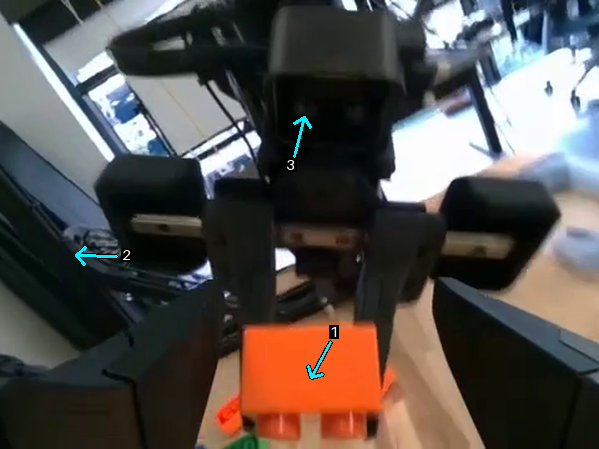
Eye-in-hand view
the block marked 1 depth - 90 millimetres
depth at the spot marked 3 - 159 millimetres
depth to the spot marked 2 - 582 millimetres
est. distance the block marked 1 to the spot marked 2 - 590 millimetres
